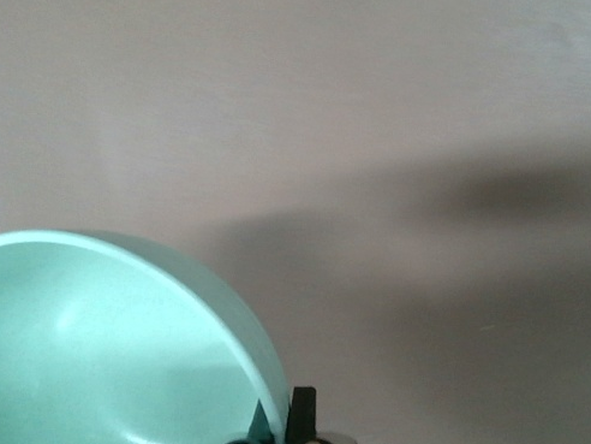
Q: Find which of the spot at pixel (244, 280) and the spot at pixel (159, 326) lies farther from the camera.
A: The spot at pixel (244, 280)
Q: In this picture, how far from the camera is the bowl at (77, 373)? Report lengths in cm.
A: 18.9 cm
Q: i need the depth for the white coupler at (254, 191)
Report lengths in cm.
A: Not in view
